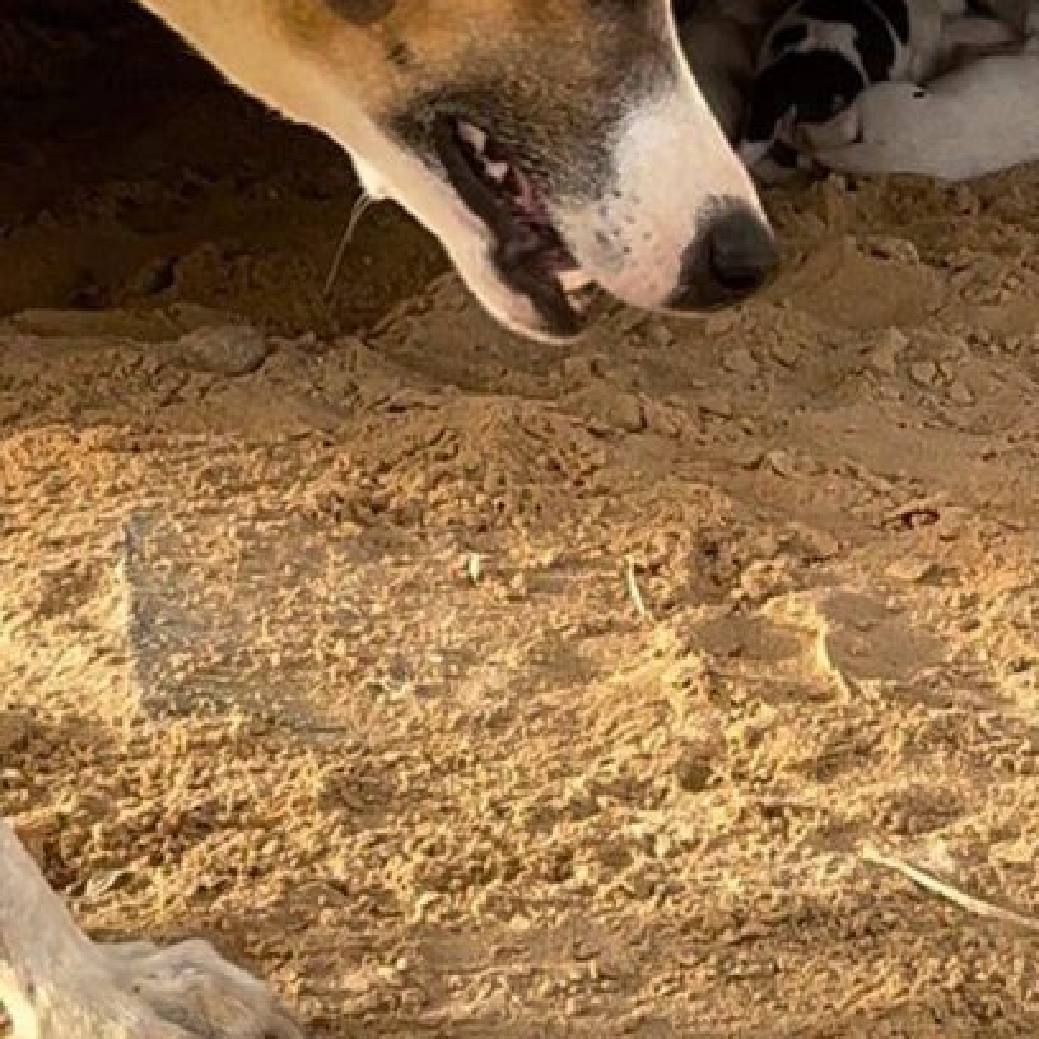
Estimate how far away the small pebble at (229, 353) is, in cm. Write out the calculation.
Edges: (176, 350), (270, 350)
Actual size ≈ 10.9 cm
Apparent size = 270 − 176 = 94 px
Focal length ≈ 3750 px
Depth = focal length × actual size ÷ apparent size = 3750 × 10.9 ÷ 94 = 434.8 cm
